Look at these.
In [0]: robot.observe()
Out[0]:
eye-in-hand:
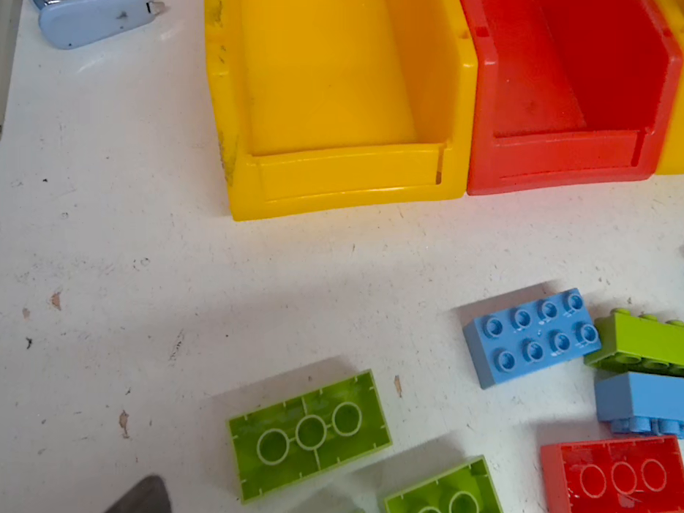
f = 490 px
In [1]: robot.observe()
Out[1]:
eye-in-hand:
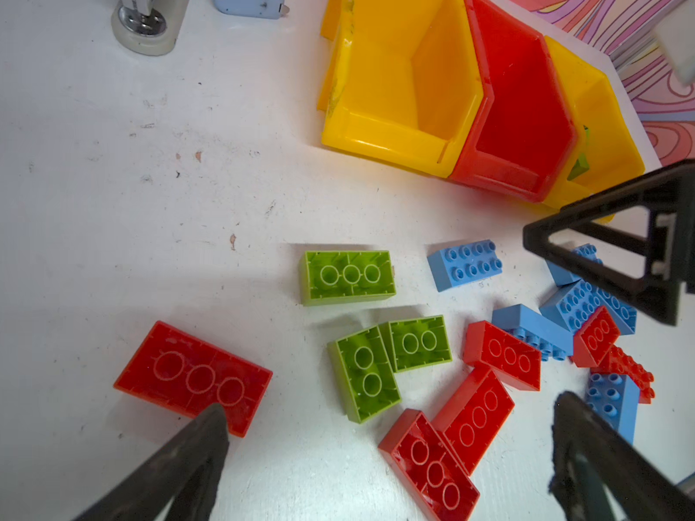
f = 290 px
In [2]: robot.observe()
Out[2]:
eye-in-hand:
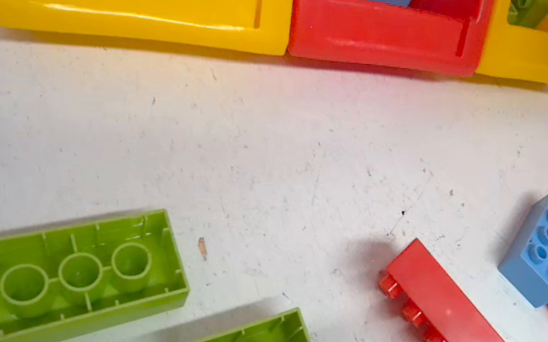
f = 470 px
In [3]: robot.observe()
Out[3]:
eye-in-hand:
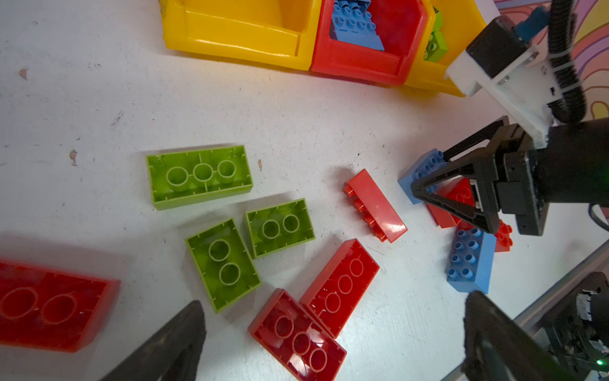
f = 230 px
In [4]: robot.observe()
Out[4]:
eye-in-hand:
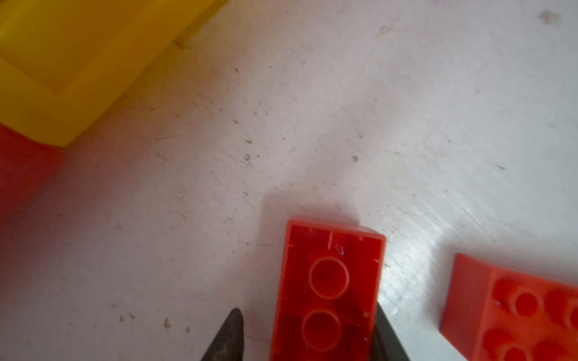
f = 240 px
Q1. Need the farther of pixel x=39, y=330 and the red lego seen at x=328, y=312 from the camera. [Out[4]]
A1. pixel x=39, y=330

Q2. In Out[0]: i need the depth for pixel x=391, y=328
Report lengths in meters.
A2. 0.258

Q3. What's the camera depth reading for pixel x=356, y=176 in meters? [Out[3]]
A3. 0.205

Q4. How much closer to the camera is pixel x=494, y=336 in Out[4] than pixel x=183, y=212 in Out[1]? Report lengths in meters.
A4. 0.122

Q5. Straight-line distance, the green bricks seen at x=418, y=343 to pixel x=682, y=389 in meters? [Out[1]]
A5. 0.404

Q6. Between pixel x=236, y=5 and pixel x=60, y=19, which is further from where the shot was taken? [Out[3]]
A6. pixel x=236, y=5

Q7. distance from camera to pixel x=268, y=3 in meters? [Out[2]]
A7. 0.232

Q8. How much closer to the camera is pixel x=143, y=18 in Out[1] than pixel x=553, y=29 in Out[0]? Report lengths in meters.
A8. 0.115

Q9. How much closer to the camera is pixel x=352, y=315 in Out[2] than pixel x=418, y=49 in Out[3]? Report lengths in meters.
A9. 0.035

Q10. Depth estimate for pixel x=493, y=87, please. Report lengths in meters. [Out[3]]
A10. 0.167

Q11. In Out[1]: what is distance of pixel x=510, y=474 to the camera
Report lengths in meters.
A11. 0.223

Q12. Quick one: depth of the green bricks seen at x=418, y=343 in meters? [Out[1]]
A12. 0.207

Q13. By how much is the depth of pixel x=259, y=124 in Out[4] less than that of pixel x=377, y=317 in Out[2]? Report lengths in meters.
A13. 0.112

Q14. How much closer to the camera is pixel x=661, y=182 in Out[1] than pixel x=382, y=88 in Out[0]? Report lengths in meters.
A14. 0.189

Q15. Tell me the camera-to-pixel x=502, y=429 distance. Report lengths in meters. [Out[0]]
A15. 0.245

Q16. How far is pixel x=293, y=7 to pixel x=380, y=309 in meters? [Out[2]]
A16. 0.140

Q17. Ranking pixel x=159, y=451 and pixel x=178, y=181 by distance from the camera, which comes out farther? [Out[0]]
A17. pixel x=178, y=181

